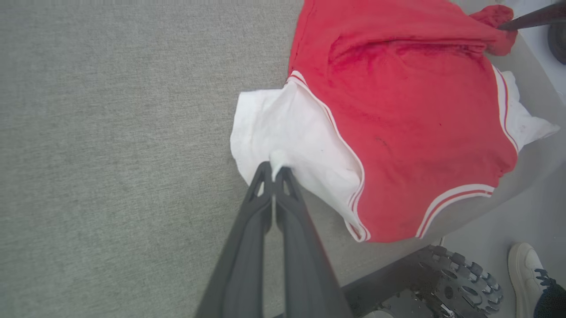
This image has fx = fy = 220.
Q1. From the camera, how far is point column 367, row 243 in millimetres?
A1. 206

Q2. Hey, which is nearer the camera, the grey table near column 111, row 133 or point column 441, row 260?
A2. grey table near column 111, row 133

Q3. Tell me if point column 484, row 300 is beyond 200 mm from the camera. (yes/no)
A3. Yes

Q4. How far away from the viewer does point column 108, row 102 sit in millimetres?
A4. 163

